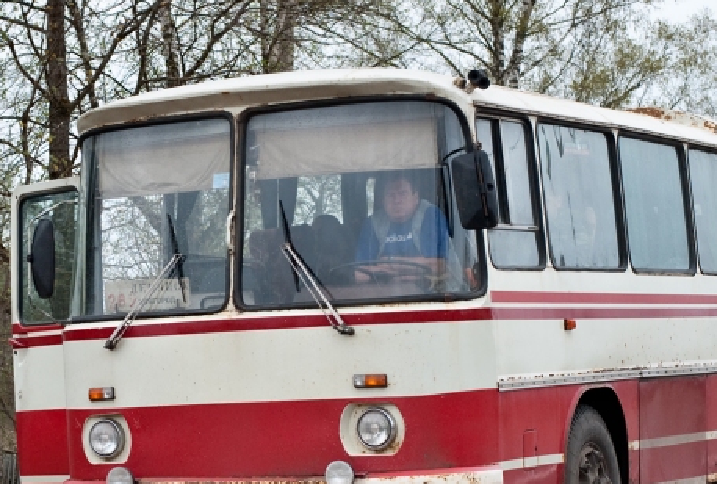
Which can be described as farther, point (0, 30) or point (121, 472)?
point (0, 30)

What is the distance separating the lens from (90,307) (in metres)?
10.7

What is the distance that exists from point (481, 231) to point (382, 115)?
0.87 meters

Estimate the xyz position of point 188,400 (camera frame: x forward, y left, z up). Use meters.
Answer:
(10.37, 0.98, -0.92)

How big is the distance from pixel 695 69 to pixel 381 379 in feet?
90.8

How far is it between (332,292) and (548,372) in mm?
1613

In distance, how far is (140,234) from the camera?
35.2 feet

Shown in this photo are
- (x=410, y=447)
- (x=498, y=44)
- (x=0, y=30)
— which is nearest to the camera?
(x=410, y=447)

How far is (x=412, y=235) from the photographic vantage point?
33.4 ft

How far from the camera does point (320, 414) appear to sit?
33.1 ft

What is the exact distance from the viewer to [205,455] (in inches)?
406

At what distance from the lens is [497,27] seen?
113 ft

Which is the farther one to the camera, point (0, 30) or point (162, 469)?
point (0, 30)

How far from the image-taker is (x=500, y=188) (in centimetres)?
1089

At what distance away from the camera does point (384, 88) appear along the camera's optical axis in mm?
10325

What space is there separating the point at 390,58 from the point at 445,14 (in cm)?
1110

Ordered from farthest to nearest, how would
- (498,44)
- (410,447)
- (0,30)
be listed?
(498,44) > (0,30) > (410,447)

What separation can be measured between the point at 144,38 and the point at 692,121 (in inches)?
234

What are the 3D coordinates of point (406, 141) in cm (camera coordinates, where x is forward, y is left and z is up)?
(1031, -27, 57)

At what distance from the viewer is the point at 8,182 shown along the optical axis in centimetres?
1987

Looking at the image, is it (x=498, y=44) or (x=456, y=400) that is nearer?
(x=456, y=400)

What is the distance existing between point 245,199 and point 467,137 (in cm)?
132

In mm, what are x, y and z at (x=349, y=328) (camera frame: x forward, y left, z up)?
(10045, 48, -480)
